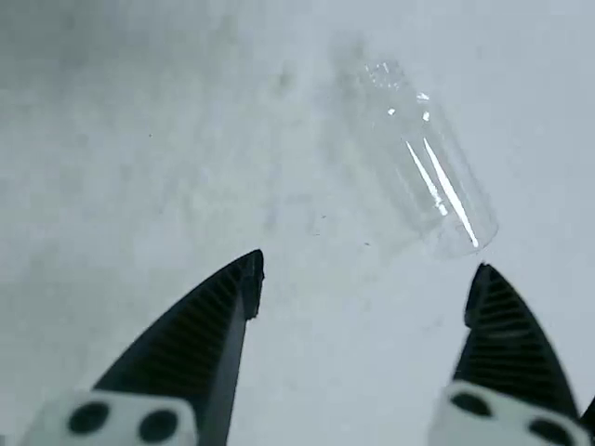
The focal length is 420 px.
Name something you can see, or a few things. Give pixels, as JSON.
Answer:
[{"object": "bare clear bottle", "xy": [420, 158]}]

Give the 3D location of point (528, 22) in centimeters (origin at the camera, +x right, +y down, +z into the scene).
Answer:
(13.3, -12.0, 25.2)

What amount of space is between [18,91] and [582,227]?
1.125 feet

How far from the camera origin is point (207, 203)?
0.723 feet

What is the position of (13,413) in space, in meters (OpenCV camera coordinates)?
(-0.152, 0.099, 0.216)

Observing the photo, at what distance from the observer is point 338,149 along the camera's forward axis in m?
0.234

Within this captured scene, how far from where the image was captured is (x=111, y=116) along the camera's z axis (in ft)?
0.656

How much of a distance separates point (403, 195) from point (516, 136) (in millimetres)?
84

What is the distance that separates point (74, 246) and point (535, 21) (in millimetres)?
289

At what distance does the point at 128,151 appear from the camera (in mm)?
205

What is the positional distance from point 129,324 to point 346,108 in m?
0.165

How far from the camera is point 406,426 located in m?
0.288

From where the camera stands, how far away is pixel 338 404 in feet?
0.883

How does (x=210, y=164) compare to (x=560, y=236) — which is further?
(x=560, y=236)

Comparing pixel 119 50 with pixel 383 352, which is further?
pixel 383 352

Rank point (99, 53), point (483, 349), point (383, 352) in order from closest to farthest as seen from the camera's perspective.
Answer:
point (483, 349), point (99, 53), point (383, 352)

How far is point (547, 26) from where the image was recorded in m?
0.255

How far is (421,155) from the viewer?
0.248 metres
